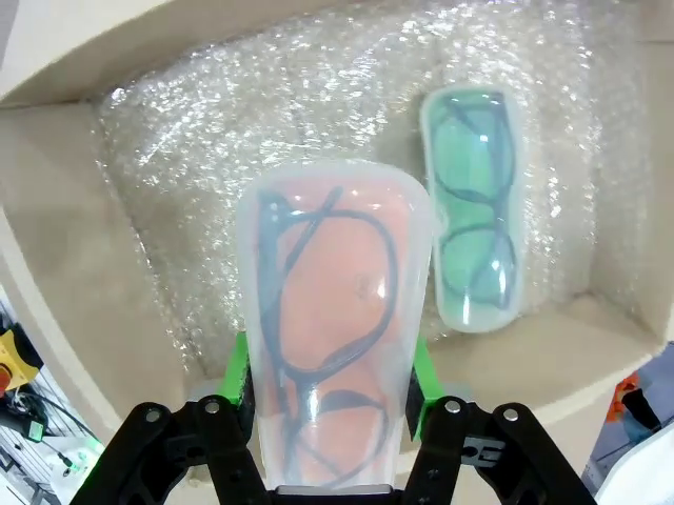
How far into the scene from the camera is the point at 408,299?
4.64 inches

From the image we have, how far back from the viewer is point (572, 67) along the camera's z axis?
0.657ft

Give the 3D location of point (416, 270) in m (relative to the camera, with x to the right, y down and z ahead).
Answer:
(0.025, 0.004, 0.117)

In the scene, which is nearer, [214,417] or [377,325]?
[214,417]

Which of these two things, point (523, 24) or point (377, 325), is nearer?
point (377, 325)

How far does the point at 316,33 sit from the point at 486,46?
0.105 m

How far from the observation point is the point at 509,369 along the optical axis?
0.789 ft

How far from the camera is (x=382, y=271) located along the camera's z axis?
0.114m

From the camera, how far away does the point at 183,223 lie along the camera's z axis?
0.771ft

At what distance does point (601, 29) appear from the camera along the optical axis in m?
0.171

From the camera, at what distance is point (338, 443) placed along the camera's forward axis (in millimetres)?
127

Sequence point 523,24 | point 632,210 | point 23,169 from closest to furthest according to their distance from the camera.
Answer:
point 23,169 < point 523,24 < point 632,210

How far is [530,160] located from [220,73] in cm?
20.6

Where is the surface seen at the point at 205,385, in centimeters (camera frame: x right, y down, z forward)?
(-4.3, 4.1, 11.4)

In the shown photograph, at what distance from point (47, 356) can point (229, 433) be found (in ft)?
0.444

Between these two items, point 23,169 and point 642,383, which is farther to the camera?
point 642,383

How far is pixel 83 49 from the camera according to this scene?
11.6 centimetres

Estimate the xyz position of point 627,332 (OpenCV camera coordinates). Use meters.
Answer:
(0.219, 0.056, 0.226)

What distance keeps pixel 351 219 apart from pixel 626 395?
2419 millimetres

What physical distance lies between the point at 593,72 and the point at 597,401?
35.9 centimetres

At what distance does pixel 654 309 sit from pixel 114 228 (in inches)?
14.80

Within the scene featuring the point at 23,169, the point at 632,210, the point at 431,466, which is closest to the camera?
the point at 431,466

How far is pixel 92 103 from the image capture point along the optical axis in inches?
7.51
